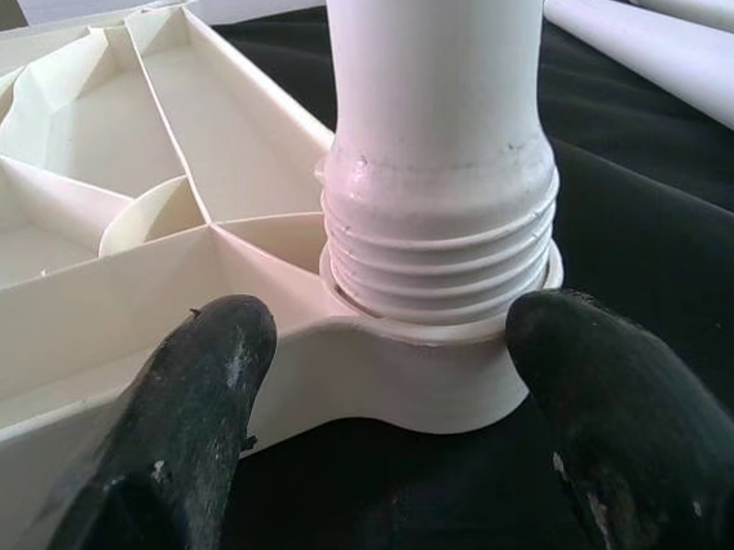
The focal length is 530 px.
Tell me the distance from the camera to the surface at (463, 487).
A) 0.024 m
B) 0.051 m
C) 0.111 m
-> C
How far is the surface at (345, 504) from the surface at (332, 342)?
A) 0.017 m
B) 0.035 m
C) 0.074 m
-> B
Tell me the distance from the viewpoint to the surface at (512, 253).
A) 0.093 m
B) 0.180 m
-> A
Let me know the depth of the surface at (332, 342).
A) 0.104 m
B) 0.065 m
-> A
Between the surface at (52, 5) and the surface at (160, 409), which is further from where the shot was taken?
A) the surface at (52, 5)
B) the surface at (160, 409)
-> A
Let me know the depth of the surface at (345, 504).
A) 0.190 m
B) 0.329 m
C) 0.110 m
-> C
